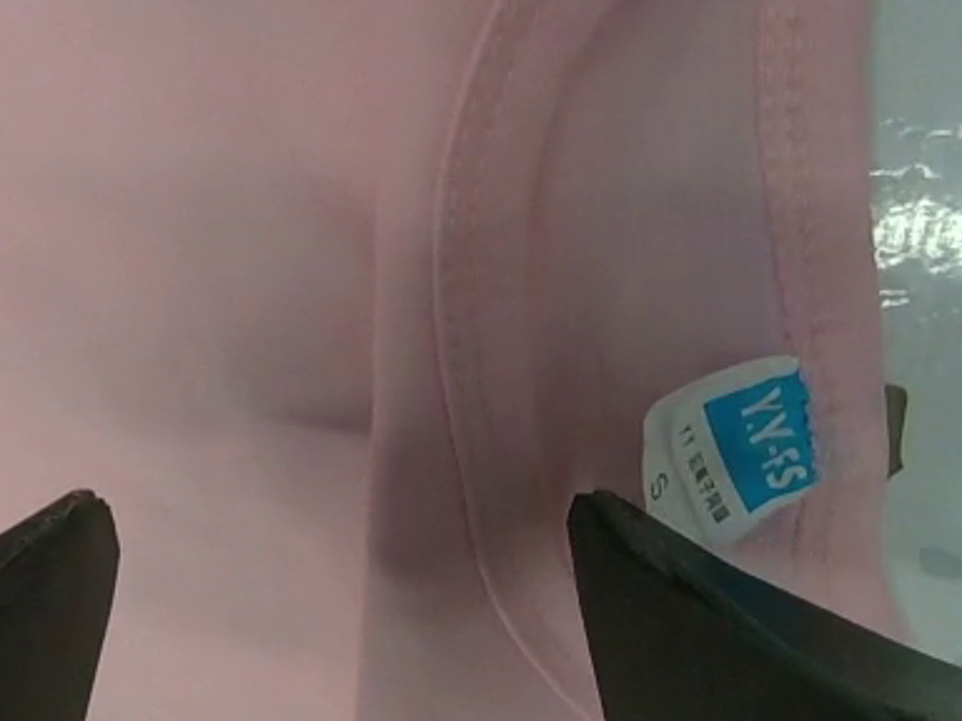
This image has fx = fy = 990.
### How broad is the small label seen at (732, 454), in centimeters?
2.4 cm

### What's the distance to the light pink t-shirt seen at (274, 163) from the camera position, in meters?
0.148 m

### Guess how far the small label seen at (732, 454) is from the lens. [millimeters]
141 mm

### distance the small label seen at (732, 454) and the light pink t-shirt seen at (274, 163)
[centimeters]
8.0 cm

